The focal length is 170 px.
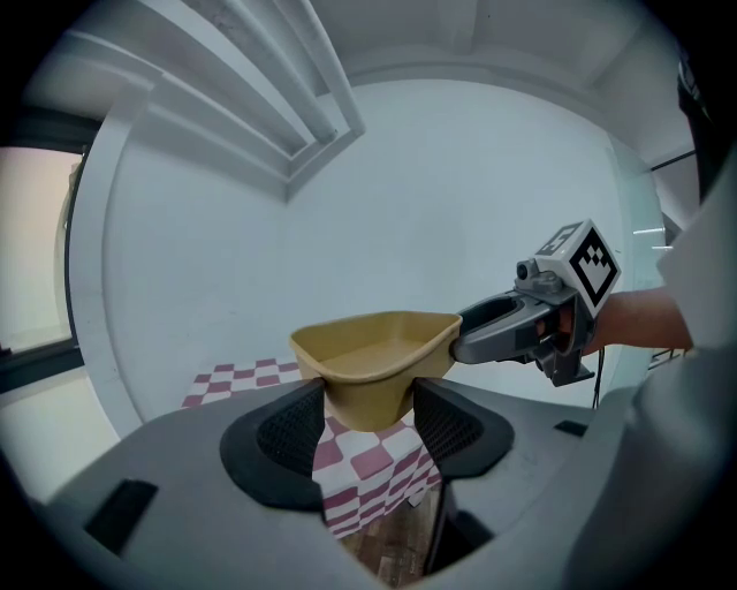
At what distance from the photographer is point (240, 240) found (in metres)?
0.732

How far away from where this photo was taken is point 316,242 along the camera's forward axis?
994 mm

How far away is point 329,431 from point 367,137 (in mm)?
1364

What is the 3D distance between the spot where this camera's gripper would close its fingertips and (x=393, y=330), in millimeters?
87

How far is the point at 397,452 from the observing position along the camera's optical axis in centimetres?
30.7

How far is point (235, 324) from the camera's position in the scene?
2.377 ft

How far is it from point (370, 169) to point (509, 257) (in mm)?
861

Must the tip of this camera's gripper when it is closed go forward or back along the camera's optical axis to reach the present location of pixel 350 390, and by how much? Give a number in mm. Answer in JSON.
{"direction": "back", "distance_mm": 30}

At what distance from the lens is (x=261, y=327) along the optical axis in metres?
0.894

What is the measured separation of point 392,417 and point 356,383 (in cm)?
4.1

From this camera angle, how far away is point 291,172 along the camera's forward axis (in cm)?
99.4

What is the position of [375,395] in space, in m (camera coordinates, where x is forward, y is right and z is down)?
(0.083, 0.003, 0.053)

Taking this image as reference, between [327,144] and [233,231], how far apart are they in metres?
0.800

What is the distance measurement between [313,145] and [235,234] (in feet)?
2.612

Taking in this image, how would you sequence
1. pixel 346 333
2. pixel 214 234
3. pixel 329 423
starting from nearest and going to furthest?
pixel 346 333 → pixel 329 423 → pixel 214 234

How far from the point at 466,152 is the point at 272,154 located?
1.131m

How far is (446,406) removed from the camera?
0.205ft

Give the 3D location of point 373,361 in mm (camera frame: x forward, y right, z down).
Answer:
(144, 3, 58)

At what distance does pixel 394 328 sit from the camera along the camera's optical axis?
0.194 m

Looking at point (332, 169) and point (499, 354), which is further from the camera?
point (332, 169)

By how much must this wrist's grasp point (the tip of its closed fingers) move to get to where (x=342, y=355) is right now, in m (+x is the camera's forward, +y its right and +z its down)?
(0.040, -0.033, 0.002)

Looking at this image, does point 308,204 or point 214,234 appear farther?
point 308,204

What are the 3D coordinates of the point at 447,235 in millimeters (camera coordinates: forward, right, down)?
(782, 376, -285)

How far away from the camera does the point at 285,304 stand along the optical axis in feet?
3.555

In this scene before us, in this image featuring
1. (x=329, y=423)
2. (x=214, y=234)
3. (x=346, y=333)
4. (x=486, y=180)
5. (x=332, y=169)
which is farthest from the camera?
(x=332, y=169)

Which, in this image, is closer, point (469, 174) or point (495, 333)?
point (495, 333)

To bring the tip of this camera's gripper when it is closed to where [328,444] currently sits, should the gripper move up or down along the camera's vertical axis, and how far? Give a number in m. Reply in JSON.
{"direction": "down", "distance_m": 0.290}
